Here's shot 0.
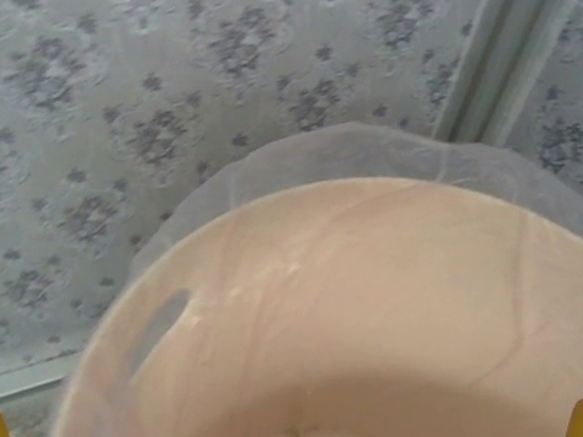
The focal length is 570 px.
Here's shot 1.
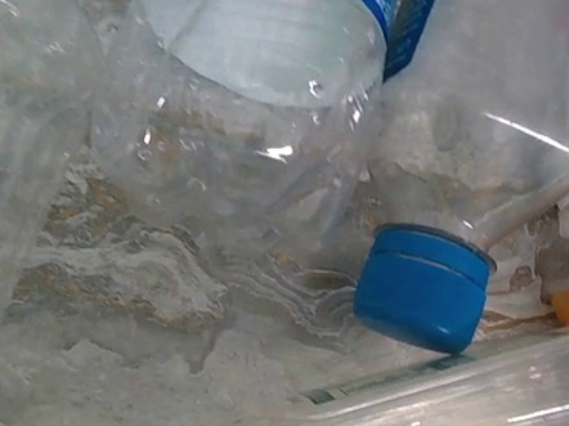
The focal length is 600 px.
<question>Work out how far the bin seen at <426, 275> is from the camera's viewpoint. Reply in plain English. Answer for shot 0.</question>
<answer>Judging by eye, the bin seen at <426, 275> is 324 millimeters from the camera.</answer>
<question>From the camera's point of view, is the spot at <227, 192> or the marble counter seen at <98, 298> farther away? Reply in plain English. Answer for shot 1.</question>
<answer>Of the marble counter seen at <98, 298> and the spot at <227, 192>, the camera is farther from the marble counter seen at <98, 298>.</answer>
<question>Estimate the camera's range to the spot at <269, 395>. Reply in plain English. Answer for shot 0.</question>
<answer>The camera sees the spot at <269, 395> at a depth of 418 millimeters.</answer>
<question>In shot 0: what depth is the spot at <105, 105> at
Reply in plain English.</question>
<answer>Judging by eye, the spot at <105, 105> is 343 millimeters from the camera.</answer>
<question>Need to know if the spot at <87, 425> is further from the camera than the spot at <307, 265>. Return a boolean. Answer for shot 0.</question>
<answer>False</answer>
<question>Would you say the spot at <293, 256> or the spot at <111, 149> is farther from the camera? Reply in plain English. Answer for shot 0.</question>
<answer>Of the spot at <293, 256> and the spot at <111, 149>, the more remote from the camera is the spot at <111, 149>.</answer>
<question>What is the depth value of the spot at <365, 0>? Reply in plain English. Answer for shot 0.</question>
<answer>The z-distance from the camera to the spot at <365, 0> is 359 millimeters.</answer>
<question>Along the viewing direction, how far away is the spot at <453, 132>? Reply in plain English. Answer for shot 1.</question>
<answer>Along the camera's viewing axis, the spot at <453, 132> is 135 millimeters out.</answer>
